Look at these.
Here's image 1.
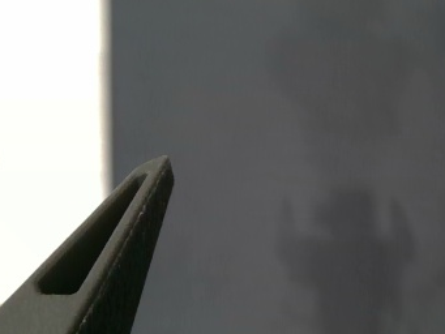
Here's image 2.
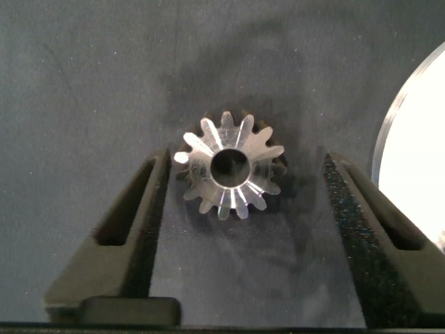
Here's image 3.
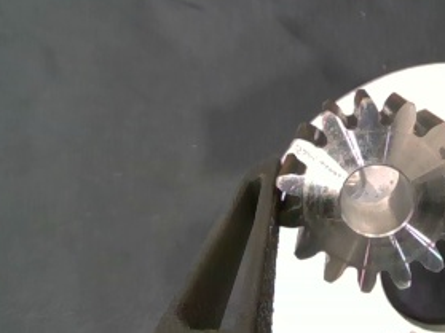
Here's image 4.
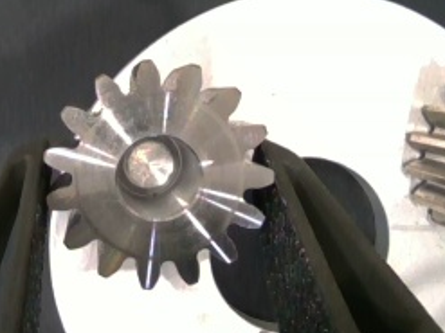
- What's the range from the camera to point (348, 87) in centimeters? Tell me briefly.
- The z-distance from the camera to point (348, 87) is 16.9cm.
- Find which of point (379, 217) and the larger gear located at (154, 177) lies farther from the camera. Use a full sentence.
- Comparing point (379, 217) with the larger gear located at (154, 177), the object at greater depth is point (379, 217).
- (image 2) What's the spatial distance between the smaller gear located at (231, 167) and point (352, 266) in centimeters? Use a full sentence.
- The actual distance between the smaller gear located at (231, 167) and point (352, 266) is close to 5.8cm.
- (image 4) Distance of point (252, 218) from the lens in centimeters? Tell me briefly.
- The camera is separated from point (252, 218) by 11.3cm.
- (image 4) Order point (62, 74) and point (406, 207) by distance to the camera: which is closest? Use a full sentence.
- From the camera's viewpoint, the closer of point (62, 74) and point (406, 207) is point (62, 74).
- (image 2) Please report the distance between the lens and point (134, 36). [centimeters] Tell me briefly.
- In camera coordinates, point (134, 36) has a depth of 12.7cm.
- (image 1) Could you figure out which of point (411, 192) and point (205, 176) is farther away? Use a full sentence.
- As for point (411, 192) and point (205, 176), the farther away is point (205, 176).
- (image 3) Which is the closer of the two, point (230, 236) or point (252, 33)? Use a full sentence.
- Of the two, point (230, 236) and point (252, 33), the one nearest the camera is point (230, 236).
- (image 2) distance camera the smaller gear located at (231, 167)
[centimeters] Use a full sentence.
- The distance between the lens and the smaller gear located at (231, 167) is 12.6cm.
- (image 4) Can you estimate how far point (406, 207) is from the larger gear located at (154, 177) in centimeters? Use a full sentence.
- The 3D distance between the larger gear located at (154, 177) and point (406, 207) comes to 9.5cm.
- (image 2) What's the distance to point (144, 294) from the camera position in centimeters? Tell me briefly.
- The range from the camera to point (144, 294) is 8.4cm.
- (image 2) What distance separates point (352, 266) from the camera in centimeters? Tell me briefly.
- The photo places point (352, 266) at a depth of 9.7cm.
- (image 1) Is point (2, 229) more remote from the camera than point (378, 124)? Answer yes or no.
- Yes.
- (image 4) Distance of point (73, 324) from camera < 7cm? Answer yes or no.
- No.
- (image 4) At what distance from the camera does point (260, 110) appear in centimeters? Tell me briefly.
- Point (260, 110) appears at a camera distance of 16.4cm.
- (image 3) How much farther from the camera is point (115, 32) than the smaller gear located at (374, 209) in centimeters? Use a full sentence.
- Seen from the camera, point (115, 32) lies further off than the smaller gear located at (374, 209) by about 7.5cm.
